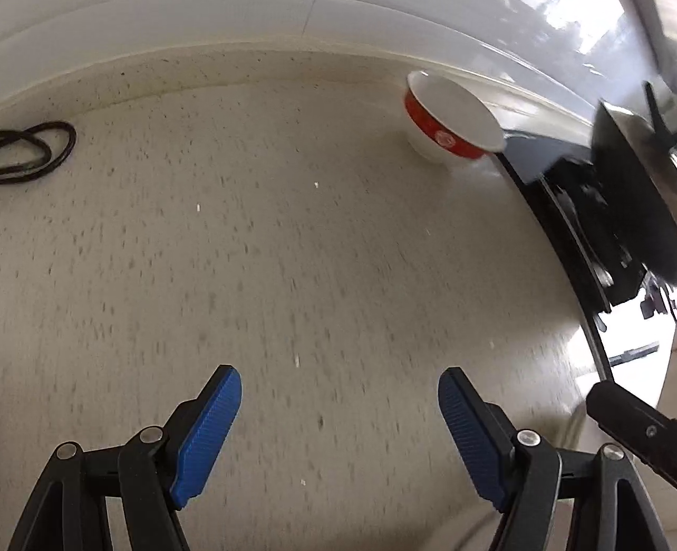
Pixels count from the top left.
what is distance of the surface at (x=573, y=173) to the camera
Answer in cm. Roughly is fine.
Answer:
About 31 cm.
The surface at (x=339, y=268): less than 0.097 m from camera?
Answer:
No.
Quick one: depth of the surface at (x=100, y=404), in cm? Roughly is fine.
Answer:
About 12 cm.
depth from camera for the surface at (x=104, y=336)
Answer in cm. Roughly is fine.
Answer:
About 13 cm.
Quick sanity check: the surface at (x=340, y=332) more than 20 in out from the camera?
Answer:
No.
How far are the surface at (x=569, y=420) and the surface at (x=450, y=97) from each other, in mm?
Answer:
About 323 mm.
